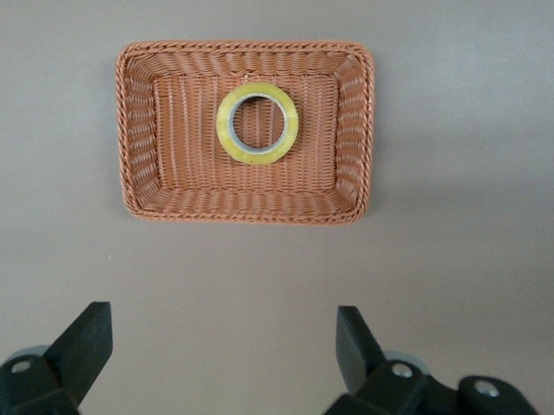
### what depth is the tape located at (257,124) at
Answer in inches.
It's roughly 22.2 in from the lens.

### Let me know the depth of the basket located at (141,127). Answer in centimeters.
55.5 cm from the camera.

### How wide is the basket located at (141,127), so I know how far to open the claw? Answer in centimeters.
Looks like 23.9 cm.

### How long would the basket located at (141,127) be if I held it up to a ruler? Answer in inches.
It measures roughly 13.3 in.

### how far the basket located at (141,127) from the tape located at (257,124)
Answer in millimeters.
I get 168 mm.

